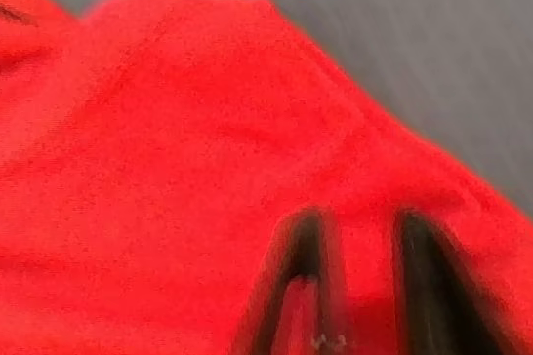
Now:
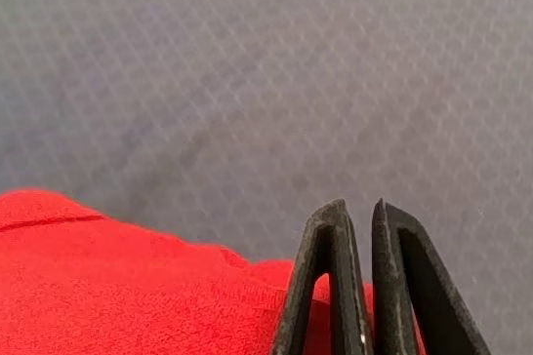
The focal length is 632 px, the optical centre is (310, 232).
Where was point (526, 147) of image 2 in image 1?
out of view
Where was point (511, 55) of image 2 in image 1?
out of view
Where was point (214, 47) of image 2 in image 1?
out of view
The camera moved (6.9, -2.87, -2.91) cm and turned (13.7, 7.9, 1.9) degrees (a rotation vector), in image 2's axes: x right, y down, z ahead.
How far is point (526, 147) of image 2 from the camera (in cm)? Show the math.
Match in image 1: out of view, so can't triangulate
Depth by eye ≈ 19.8 cm
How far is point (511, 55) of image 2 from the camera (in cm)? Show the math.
Match in image 1: out of view, so can't triangulate
Depth by eye ≈ 21.6 cm
